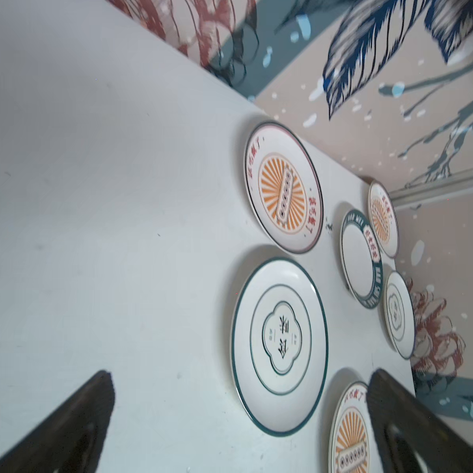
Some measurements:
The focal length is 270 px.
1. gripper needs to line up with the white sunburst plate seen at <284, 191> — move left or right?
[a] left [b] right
b
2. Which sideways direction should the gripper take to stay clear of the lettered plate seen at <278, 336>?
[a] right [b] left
b
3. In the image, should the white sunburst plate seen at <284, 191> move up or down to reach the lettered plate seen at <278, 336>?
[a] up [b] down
b
